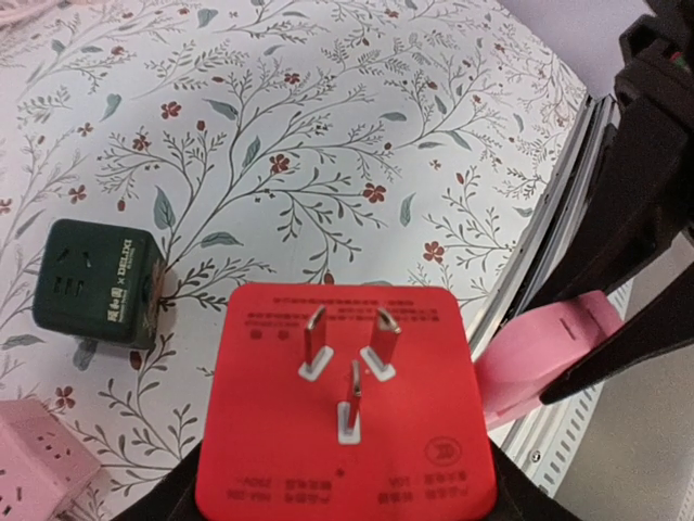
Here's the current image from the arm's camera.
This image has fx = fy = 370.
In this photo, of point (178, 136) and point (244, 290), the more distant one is point (178, 136).
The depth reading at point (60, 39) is 23.1 centimetres.
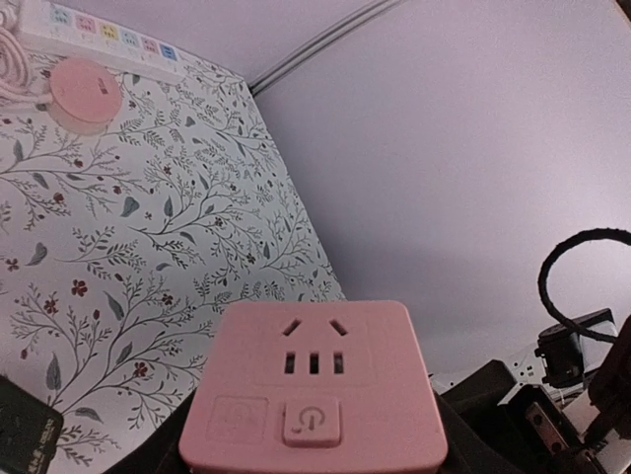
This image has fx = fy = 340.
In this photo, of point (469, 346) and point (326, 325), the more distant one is point (469, 346).
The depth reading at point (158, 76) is 46.6 centimetres.
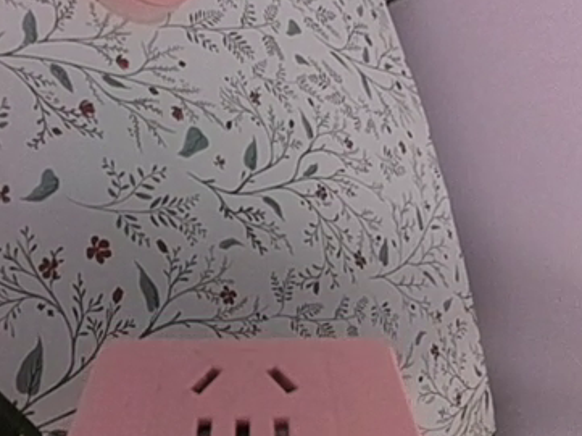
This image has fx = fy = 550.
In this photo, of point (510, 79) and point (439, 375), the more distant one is point (510, 79).
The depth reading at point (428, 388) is 56.3 centimetres.
